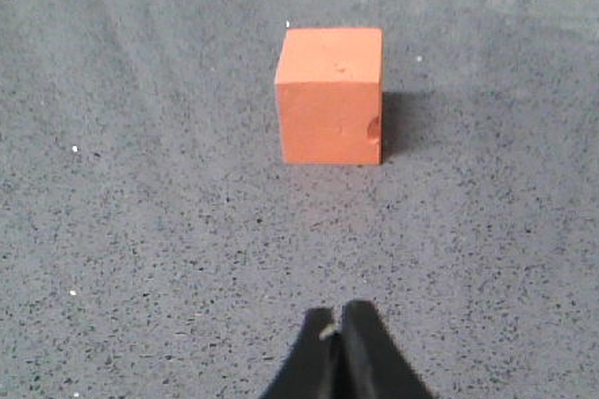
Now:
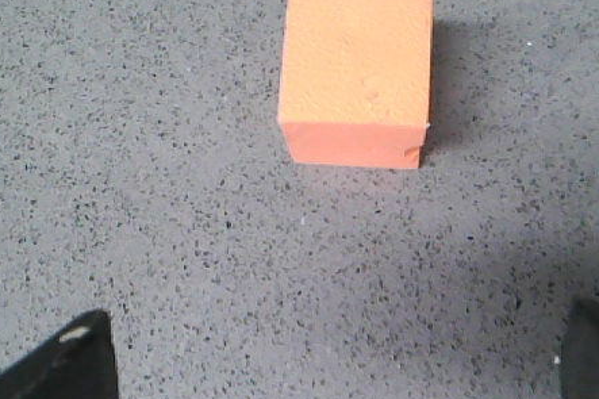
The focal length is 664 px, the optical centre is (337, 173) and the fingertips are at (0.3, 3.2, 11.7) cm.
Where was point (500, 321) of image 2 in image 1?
[450, 249]
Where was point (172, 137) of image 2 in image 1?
[190, 153]
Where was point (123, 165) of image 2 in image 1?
[149, 168]
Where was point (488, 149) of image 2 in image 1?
[434, 153]
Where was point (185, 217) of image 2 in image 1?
[194, 195]
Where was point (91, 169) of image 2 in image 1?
[123, 171]
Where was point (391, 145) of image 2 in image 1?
[356, 120]
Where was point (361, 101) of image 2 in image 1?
[333, 71]
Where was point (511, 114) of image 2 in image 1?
[449, 135]
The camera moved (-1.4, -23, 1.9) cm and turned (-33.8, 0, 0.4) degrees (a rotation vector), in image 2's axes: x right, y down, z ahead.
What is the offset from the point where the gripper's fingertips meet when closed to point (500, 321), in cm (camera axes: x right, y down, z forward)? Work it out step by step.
In image 1: (450, 249)
Lens distortion: small
Without the rotation = (450, 249) rotated by (33.8, 0, -0.4) degrees = (462, -170)
Disparity in y = -170 - 321 = -491 px
Pixels from centre = -170 - 173 = -343 px
Depth = (focal length * move down - pixels from centre * move ahead) / disparity = (664 * (-23) - (-343) * 1.9) / (-491) = (-15272 - (-651.7)) / (-491) = -14620.3 / (-491) = 29.8 cm
Right of the camera = (x - centre x) * depth / focal length = (500 - 337) * 29.8 / 664 = 7.3 cm
Down from the camera = (y - centre y) * depth / focal length = (321 - 173) * 29.8 / 664 = 6.6 cm
Offset = (right, down, depth) - fingertips = (7.3, 6.6, 29.8) - (0.3, 3.2, 11.7) = (7.0, 3.4, 18.1) cm
Between the fingers? no
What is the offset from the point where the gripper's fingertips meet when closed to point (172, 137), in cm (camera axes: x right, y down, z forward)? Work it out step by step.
In image 1: (190, 153)
Lens distortion: small
Without the rotation = (190, 153) rotated by (33.8, 0, -0.4) degrees = (155, -300)
Disparity in y = -300 - 137 = -437 px
Pixels from centre = -300 - 173 = -473 px
Depth = (focal length * move down - pixels from centre * move ahead) / disparity = (664 * (-23) - (-473) * 1.9) / (-437) = (-15272 - (-898.7)) / (-437) = -14373.3 / (-437) = 32.9 cm
Right of the camera = (x - centre x) * depth / focal length = (172 - 337) * 32.9 / 664 = -8.2 cm
Down from the camera = (y - centre y) * depth / focal length = (137 - 173) * 32.9 / 664 = -1.8 cm
Offset = (right, down, depth) - fingertips = (-8.2, -1.8, 32.9) - (0.3, 3.2, 11.7) = (-8.5, -5.0, 21.2) cm
Between the fingers? no
